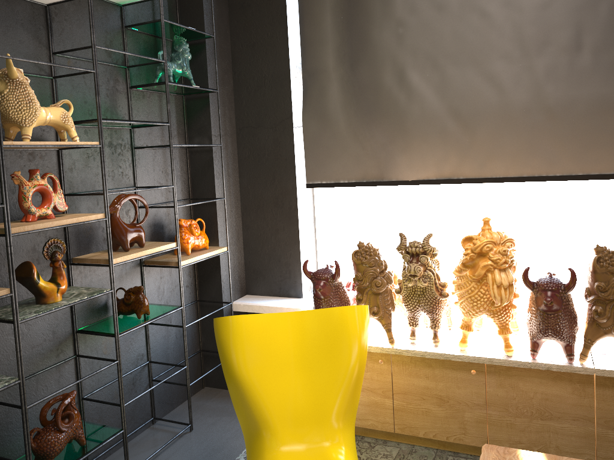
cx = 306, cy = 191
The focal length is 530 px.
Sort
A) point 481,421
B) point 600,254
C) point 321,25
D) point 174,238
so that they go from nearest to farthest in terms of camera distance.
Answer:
point 600,254 → point 481,421 → point 174,238 → point 321,25

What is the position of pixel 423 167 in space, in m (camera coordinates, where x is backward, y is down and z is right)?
(-3.15, -0.14, 0.69)

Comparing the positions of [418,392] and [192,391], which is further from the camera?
[192,391]

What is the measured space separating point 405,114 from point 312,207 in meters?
0.98

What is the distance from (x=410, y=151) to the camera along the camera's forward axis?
3151mm

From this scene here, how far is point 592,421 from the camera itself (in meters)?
2.34

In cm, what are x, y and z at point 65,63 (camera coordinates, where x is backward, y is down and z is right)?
(-257, -62, -117)

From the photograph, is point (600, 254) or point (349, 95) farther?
point (349, 95)

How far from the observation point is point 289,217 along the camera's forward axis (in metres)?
3.54

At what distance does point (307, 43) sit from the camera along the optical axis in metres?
3.39

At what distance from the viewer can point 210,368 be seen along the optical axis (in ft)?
11.6

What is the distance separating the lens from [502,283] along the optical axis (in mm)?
2349

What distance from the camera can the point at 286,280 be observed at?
359cm

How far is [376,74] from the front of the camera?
10.5 feet

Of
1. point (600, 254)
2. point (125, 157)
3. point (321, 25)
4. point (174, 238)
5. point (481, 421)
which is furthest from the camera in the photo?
point (321, 25)

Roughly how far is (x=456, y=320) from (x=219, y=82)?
6.81 feet

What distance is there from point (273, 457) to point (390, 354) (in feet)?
3.01

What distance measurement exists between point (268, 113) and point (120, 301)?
4.99ft

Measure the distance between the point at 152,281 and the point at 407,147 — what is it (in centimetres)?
170

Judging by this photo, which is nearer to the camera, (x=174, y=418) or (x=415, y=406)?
(x=415, y=406)

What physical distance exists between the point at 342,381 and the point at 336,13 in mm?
2224

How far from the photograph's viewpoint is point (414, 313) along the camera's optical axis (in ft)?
8.70

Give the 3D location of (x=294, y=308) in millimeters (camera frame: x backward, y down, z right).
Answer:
(-3368, 741, -78)
